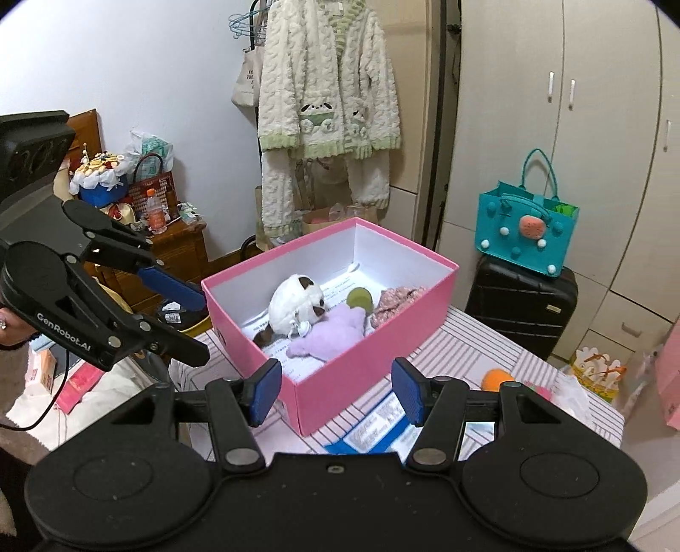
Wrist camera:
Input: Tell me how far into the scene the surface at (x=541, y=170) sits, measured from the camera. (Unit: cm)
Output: About 81.6 cm.
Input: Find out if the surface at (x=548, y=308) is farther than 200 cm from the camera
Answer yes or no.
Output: no
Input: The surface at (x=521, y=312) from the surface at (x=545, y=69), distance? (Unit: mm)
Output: About 796 mm, straight-line.
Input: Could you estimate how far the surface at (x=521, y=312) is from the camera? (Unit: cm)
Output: Maybe 87.4 cm.
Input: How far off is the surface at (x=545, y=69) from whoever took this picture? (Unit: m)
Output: Depth: 0.625 m.
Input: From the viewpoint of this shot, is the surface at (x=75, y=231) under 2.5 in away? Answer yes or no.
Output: no
